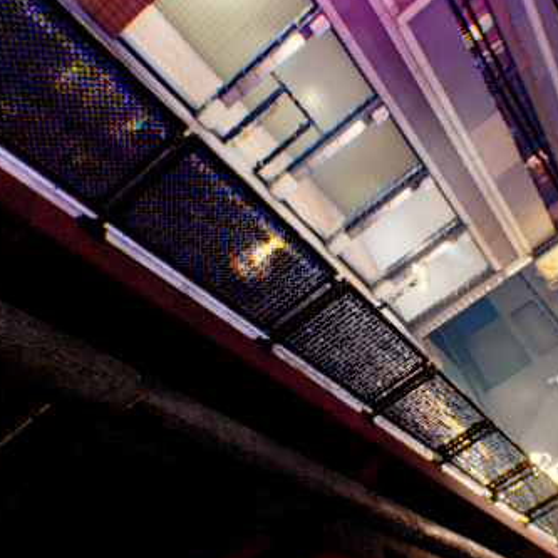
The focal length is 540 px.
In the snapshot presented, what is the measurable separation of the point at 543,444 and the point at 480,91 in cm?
1818

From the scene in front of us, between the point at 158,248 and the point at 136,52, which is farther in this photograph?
the point at 136,52

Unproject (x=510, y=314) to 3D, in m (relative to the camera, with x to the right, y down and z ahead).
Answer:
(13.95, 2.13, 30.39)

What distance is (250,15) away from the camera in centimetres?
2094

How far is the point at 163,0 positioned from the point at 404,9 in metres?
9.76

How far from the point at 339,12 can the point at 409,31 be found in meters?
1.89

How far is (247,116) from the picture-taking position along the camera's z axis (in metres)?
22.3

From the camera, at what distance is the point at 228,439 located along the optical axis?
241 inches

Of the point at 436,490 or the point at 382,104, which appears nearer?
the point at 436,490

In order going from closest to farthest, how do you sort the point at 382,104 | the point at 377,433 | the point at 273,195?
the point at 377,433
the point at 382,104
the point at 273,195

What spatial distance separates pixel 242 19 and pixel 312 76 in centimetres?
325

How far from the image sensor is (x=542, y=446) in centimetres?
2462

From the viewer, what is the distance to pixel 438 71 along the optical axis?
15.0 meters

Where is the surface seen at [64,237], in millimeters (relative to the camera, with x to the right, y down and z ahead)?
(-1700, -305, 4861)

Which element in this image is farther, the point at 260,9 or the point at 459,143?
the point at 260,9

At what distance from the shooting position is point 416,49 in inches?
576

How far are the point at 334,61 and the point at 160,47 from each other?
762cm

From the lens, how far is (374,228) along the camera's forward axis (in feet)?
87.6

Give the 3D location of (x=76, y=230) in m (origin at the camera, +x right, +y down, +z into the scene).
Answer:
(-1.68, -0.38, 5.07)

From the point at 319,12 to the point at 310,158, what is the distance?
383 centimetres

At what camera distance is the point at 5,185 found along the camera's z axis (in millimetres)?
4734

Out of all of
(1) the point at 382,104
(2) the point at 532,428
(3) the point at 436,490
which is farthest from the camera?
(2) the point at 532,428

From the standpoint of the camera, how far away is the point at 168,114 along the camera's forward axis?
16.2 feet
